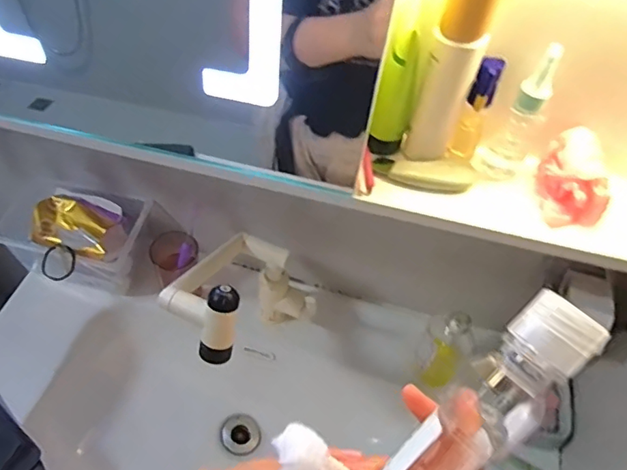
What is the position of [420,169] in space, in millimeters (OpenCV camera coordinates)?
(98, -61, 515)

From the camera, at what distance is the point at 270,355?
0.791 m

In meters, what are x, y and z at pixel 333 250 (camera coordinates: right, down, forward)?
(0.029, 0.025, 0.851)

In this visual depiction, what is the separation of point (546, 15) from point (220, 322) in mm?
400

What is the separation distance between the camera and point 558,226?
49.2 centimetres

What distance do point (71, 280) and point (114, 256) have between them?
0.430 ft

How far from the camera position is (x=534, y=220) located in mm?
494

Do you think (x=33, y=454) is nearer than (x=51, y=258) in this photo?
Yes

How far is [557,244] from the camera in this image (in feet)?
1.577

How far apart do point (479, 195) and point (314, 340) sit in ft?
1.179

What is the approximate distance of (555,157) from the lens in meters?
0.506

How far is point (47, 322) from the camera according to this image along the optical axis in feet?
2.510

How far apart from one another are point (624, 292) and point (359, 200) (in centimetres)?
33.9

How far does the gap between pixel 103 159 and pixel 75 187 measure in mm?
79

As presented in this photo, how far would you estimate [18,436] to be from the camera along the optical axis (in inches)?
24.94

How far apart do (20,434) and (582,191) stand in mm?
695

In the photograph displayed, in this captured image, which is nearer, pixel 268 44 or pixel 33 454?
pixel 268 44

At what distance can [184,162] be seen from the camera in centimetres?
53.0

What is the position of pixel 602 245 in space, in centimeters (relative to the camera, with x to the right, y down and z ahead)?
(23.6, 0.9, 47.8)

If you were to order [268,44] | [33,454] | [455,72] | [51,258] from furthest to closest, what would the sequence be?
1. [51,258]
2. [33,454]
3. [455,72]
4. [268,44]

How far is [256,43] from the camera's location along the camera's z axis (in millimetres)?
400

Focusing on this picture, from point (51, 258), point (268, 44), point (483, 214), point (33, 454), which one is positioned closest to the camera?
point (268, 44)
